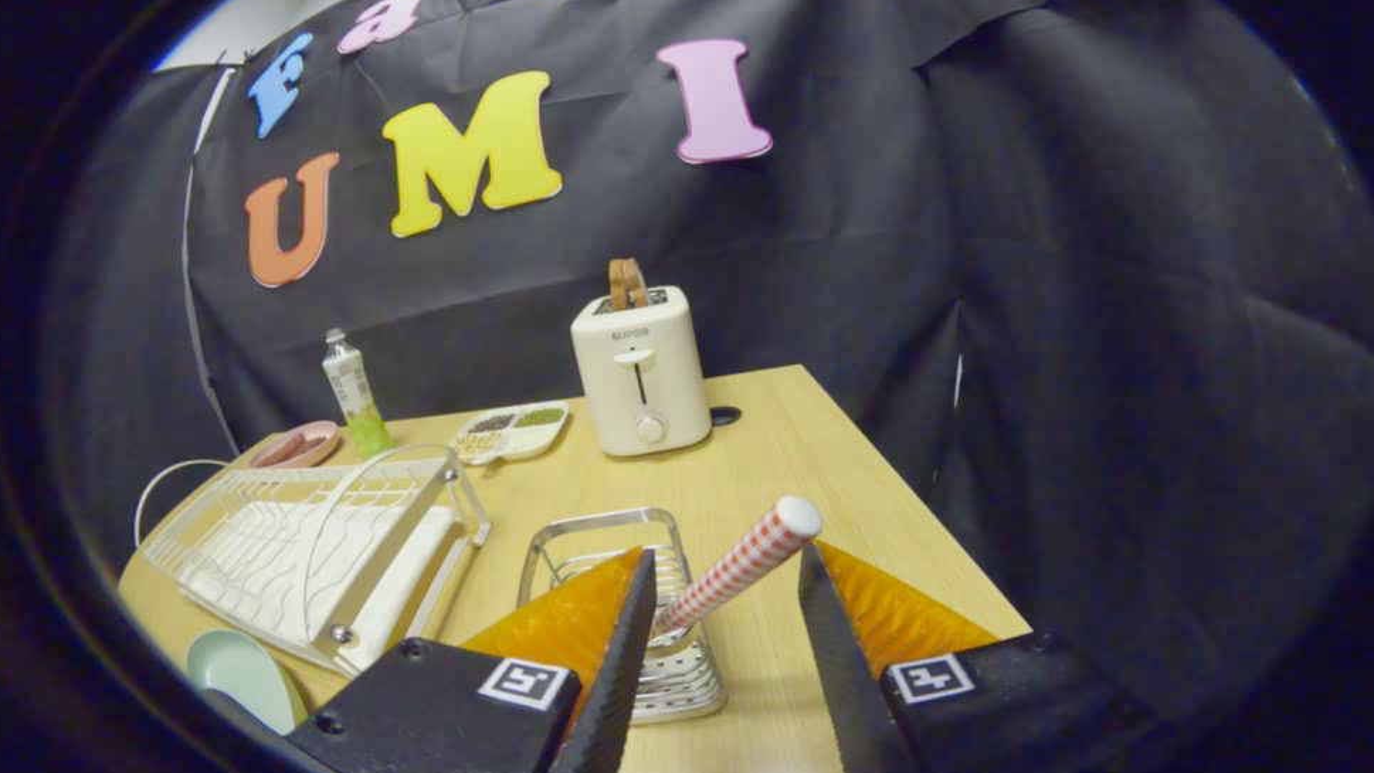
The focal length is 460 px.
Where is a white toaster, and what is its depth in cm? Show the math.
Pixel: (641, 375)
Endpoints: (582, 384), (698, 360)
Span in pixels = √((698 − 582)² + (384 − 360)²) = 118 px
Real span ≈ 11.5 cm
Distance from the camera = focal length × real span / span in pixels = 460 × 11.5 / 118 = 44.8 cm
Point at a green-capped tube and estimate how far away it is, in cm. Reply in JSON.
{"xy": [352, 392], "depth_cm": 45.2}
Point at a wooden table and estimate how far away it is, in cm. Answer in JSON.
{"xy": [801, 463], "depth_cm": 39.5}
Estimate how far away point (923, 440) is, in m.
0.83
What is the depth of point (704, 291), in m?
0.70
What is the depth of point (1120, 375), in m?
0.42
